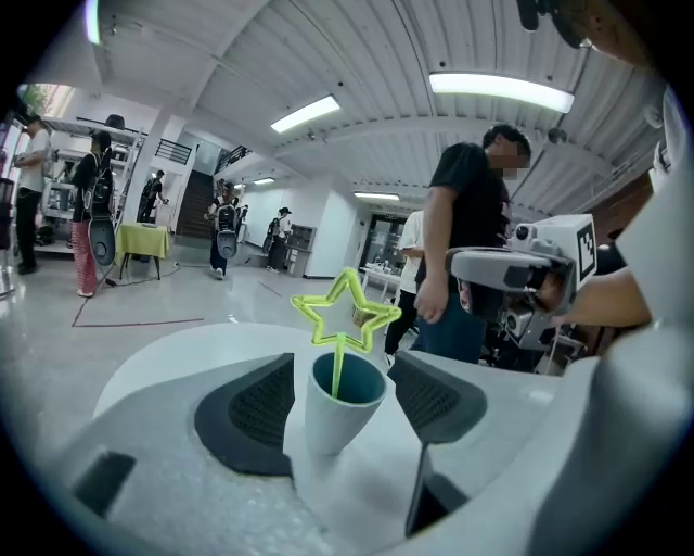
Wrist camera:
(1) Can you see a yellow-green star stick?
Solution: yes
(2) Measured from the camera, is point (220, 161) farther than point (457, 139)?
Solution: yes
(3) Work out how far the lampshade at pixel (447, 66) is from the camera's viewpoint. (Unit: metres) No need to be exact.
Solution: not found
